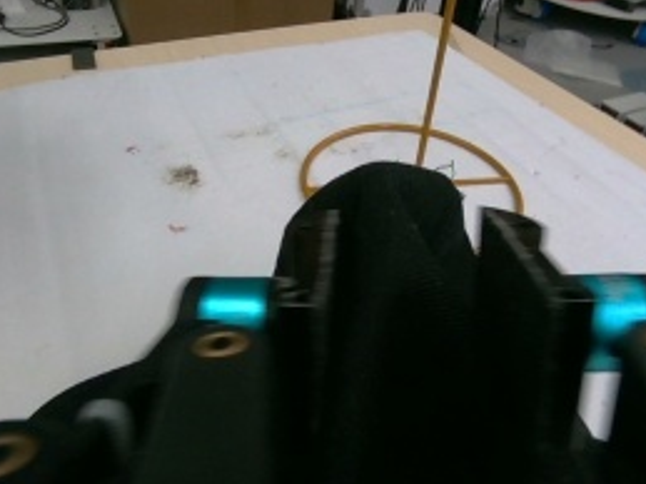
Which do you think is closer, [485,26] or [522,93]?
[522,93]

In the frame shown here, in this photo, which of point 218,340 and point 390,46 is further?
point 390,46

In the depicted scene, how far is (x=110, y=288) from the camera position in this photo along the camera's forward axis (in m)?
0.301

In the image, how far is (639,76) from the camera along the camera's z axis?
221.1 centimetres

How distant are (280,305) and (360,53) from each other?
52.2 cm

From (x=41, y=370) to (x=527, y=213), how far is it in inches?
12.15

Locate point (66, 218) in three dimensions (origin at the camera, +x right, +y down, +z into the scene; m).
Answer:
(-0.157, -0.015, 0.341)

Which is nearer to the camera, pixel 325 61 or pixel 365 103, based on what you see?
pixel 365 103

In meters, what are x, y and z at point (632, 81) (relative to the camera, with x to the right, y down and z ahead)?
(1.286, -0.669, 2.162)

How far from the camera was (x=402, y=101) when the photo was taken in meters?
0.487

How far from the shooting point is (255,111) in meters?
0.455

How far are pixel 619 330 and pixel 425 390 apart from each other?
30mm

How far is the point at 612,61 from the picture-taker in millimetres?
2309

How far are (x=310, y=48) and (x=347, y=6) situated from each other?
1.632 meters

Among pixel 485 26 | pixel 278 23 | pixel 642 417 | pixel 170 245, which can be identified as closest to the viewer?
pixel 642 417

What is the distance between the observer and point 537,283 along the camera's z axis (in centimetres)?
7.8

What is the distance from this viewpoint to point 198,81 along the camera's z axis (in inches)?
19.18

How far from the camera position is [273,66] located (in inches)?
20.54

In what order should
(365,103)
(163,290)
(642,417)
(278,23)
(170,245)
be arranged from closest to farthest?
1. (642,417)
2. (163,290)
3. (170,245)
4. (365,103)
5. (278,23)

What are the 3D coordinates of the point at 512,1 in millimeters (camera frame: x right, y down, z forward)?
(983, -1249, 2729)

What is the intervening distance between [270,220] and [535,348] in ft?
0.931

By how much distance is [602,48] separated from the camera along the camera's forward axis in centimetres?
240.1

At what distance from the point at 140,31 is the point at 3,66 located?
1.463m
